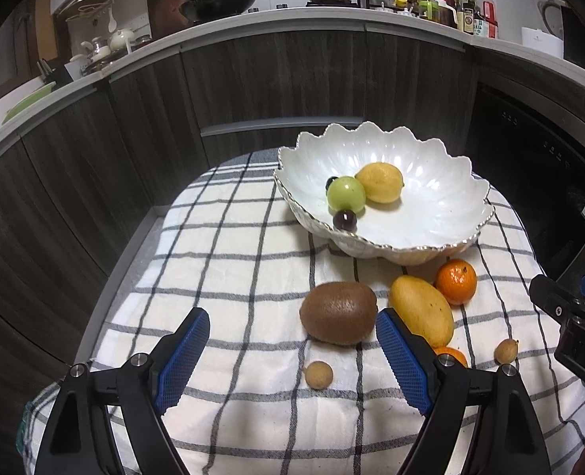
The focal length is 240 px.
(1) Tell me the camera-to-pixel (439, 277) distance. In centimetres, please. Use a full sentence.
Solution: Seen from the camera, pixel (439, 277) lies at a depth of 21.1cm.
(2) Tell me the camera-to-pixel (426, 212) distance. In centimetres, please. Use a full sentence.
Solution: Seen from the camera, pixel (426, 212) lies at a depth of 30.1cm.
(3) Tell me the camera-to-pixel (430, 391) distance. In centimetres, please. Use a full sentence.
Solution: Seen from the camera, pixel (430, 391) lies at a depth of 5.6cm.
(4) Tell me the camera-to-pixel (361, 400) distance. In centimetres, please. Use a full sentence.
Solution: Seen from the camera, pixel (361, 400) lies at a depth of 14.9cm.
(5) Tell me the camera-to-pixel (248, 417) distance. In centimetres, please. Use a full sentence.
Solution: Seen from the camera, pixel (248, 417) lies at a depth of 15.1cm.
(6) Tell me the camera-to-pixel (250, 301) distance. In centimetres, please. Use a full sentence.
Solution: Seen from the camera, pixel (250, 301) lies at a depth of 23.6cm.
